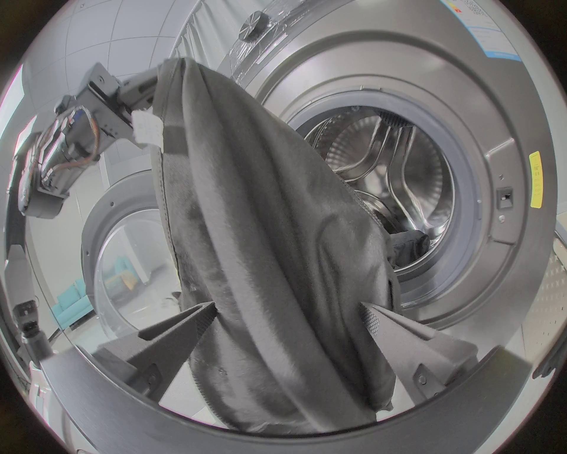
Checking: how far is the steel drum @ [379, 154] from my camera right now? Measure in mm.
The steel drum @ [379, 154] sits about 347 mm away.
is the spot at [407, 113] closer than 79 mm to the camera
no
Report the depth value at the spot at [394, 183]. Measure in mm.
Close to 348 mm.
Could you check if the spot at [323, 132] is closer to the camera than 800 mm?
yes
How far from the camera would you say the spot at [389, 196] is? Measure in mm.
The camera is 372 mm from the spot at [389, 196].
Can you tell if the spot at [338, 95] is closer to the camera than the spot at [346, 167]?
yes
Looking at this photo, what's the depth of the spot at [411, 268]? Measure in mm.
The depth is 214 mm.
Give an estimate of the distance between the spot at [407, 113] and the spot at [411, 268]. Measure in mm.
~237 mm
